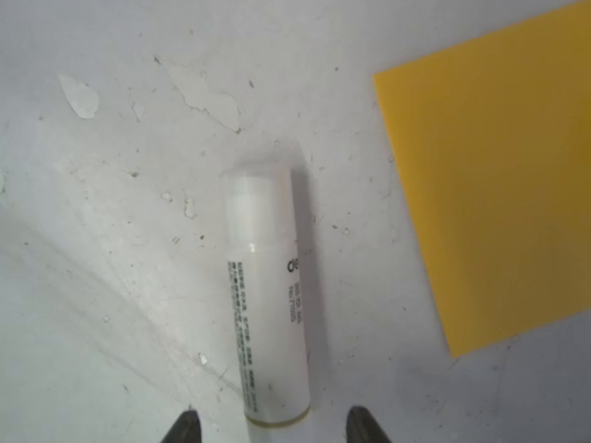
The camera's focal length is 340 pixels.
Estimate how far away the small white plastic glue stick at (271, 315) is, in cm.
12.0
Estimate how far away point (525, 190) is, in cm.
13.3
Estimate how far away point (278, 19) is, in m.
0.128
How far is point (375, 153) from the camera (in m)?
0.132
